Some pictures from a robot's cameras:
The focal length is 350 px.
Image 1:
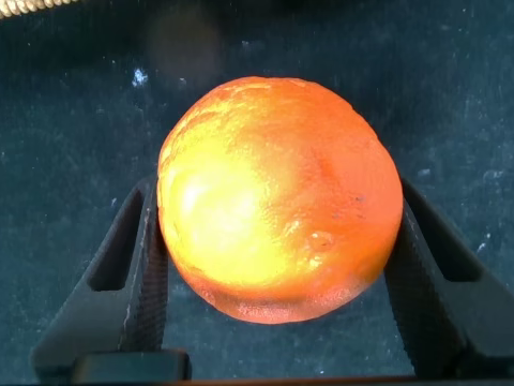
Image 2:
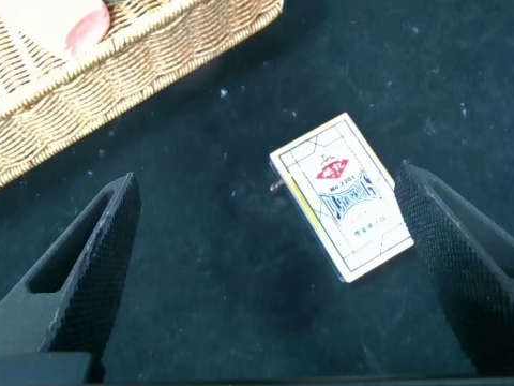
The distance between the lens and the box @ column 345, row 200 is 23 cm.
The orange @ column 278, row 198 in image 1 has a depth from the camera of 8 cm.
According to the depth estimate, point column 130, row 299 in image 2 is 23 cm from the camera.
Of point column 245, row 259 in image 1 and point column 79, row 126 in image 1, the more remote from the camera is point column 79, row 126 in image 1.
